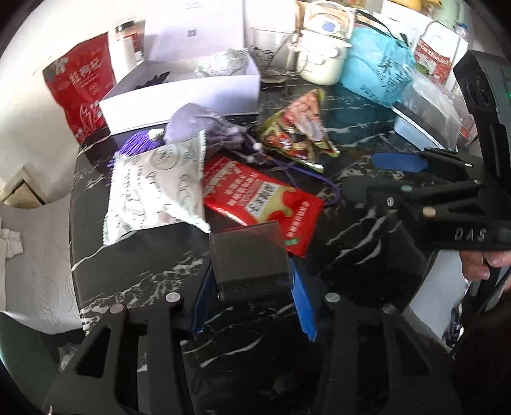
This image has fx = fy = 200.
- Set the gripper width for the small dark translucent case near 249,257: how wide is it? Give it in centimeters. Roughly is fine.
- 4 cm
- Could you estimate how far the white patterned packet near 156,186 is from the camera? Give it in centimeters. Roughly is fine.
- 12 cm
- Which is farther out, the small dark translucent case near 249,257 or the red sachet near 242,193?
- The red sachet
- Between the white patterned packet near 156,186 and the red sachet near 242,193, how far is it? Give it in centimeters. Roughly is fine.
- 7 cm
